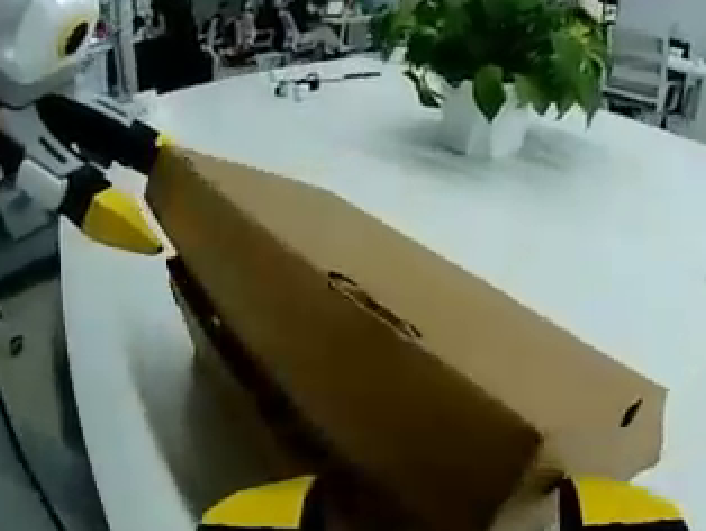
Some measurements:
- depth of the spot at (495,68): 56.8 cm.
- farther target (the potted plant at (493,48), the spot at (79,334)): The potted plant at (493,48).
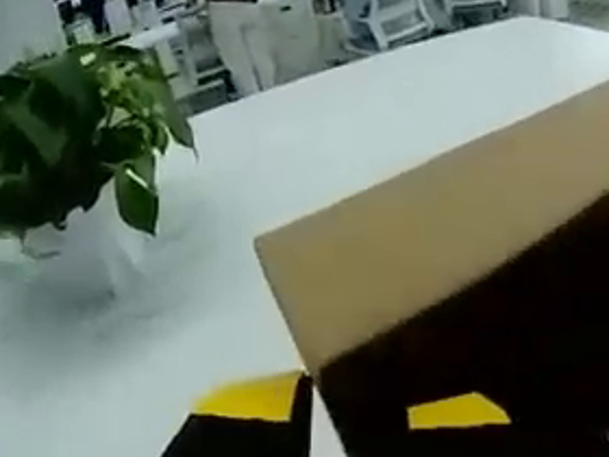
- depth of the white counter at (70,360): 45.1 cm.
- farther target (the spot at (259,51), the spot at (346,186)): The spot at (259,51).
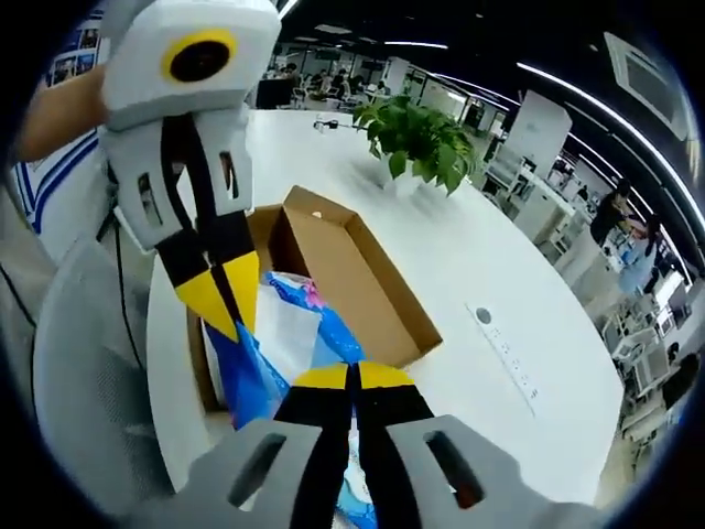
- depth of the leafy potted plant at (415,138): 51.6 cm.
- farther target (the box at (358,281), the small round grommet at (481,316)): The small round grommet.
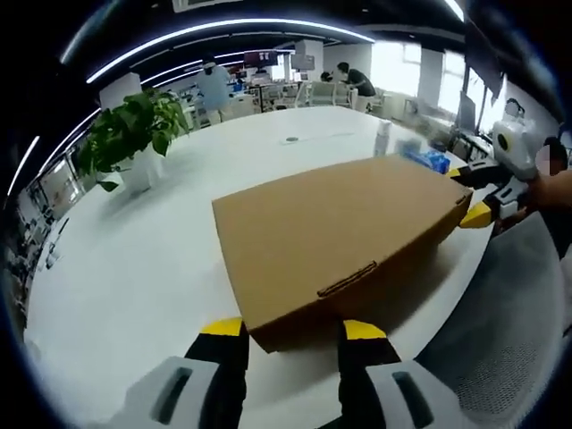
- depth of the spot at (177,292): 21.4 cm.
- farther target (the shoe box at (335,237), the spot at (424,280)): The spot at (424,280).
